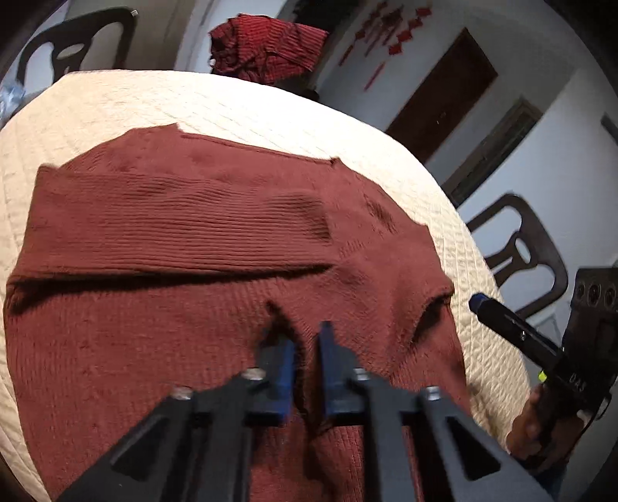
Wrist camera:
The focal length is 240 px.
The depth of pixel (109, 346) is 3.2 inches.
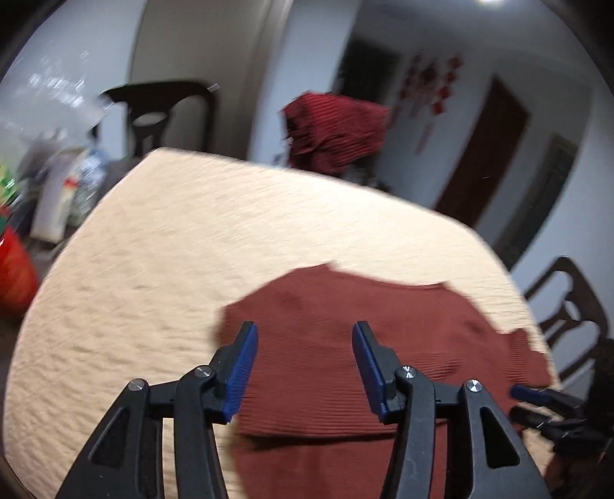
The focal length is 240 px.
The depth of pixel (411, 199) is 100.6 inches.
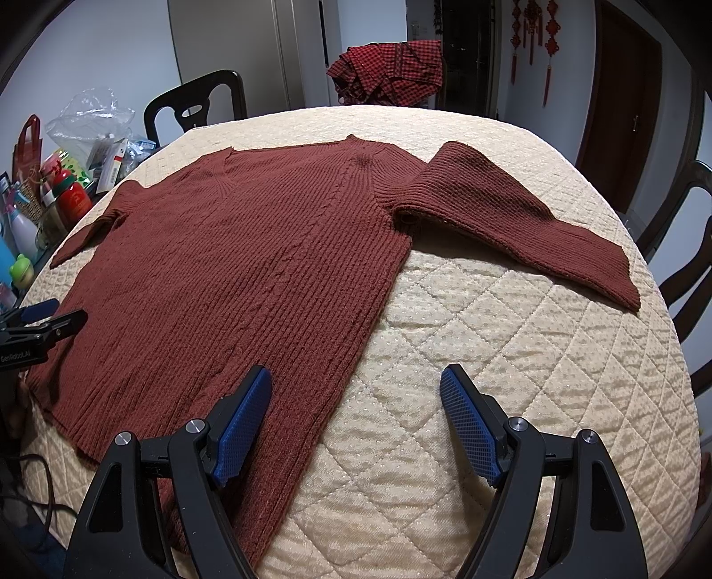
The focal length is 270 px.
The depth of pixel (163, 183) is 11.7 inches.
